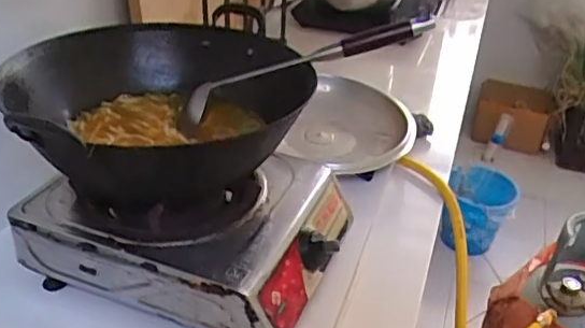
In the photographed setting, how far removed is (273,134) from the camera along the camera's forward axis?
0.65m

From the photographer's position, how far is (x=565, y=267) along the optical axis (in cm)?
130.5

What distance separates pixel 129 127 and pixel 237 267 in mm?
251

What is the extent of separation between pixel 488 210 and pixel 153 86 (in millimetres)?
1556

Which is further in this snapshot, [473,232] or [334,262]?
[473,232]

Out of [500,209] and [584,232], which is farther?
[500,209]

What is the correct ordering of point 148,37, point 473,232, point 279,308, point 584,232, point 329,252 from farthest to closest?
point 473,232
point 584,232
point 148,37
point 329,252
point 279,308

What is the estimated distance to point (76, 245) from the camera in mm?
740

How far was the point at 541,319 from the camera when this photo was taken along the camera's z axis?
111.3 cm

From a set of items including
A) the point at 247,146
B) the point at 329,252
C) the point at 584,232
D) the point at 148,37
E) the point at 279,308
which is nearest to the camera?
the point at 247,146

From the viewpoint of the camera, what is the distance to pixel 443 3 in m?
2.25

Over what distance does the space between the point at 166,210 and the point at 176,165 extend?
0.450 ft

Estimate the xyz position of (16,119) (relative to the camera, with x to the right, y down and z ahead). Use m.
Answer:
(-0.252, -0.040, 0.570)

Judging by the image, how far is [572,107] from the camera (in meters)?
2.71

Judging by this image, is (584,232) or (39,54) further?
(584,232)

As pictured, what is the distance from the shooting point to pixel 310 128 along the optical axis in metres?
1.12

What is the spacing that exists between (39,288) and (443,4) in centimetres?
185.2

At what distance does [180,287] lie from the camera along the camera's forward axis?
69.6 cm

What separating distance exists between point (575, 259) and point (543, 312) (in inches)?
9.20

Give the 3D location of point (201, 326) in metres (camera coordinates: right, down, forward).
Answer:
(-0.105, 0.187, 0.721)

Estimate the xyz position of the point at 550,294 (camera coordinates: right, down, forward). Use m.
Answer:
(0.478, 0.241, 1.161)

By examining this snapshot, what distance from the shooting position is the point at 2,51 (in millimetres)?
745

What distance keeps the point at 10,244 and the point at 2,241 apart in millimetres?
11
